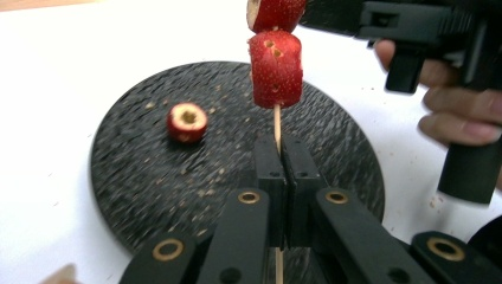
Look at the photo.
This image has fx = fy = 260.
Could you work out the distance between the red fruit slice @ column 274, row 44 and the black textured plate @ column 165, row 181?
=> Approximately 119 mm.
Verify: width of the red fruit slice @ column 274, row 44 > 40 mm?
=> No.
What is the longest dimension of the red fruit slice @ column 274, row 44?
=> Somewhere around 26 mm.
From the camera, how far is the red fruit slice @ column 274, row 44?
=> The depth is 88 mm.
